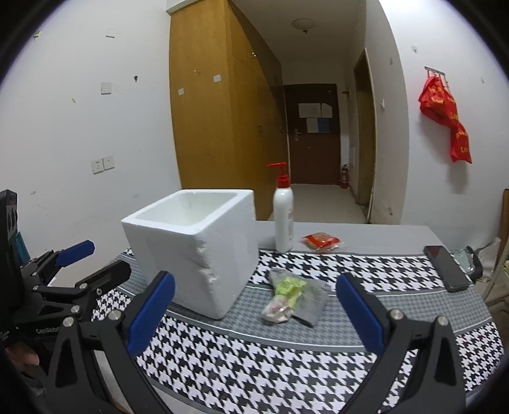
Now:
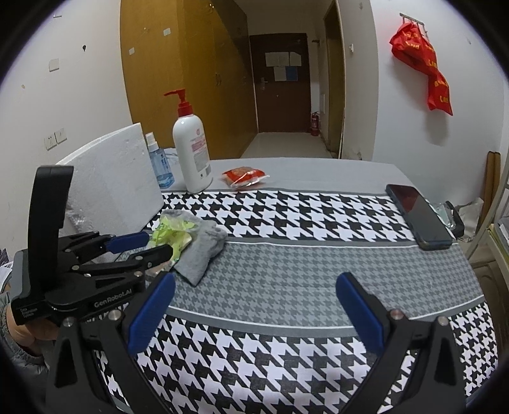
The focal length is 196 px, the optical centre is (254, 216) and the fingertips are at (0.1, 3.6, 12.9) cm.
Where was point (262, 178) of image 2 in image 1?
[338, 244]
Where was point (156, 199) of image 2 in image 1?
[256, 257]
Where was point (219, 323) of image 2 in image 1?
[337, 349]
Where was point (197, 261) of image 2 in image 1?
[317, 310]
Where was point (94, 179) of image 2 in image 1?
[226, 240]
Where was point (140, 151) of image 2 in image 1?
[252, 216]
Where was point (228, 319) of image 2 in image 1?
[343, 346]
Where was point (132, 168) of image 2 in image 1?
[247, 230]
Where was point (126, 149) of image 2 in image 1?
[245, 214]
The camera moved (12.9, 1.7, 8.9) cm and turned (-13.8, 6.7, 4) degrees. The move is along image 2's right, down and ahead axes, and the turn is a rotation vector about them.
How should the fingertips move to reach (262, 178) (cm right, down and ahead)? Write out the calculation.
In image 1: (338, 244)
Lens distortion: too large to triangulate
Depth by eye ≈ 35.2 cm
Right of the camera ≈ 1.4 cm
Down from the camera ≈ -7.0 cm
Offset = (right, down, depth) - fingertips = (1.4, -7.0, 35.2) - (0.1, 3.6, 12.9) = (1.3, -10.6, 22.3) cm
Is that point where the fingertips would close? no
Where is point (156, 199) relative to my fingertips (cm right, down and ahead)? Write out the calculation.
In image 1: (256, 257)
Lens distortion: too large to triangulate
Depth by eye ≈ 30.7 cm
Right of the camera ≈ -17.0 cm
Down from the camera ≈ -2.9 cm
Offset = (right, down, depth) - fingertips = (-17.0, -2.9, 30.7) - (0.1, 3.6, 12.9) = (-17.1, -6.5, 17.8) cm
Is that point where the fingertips would close? no
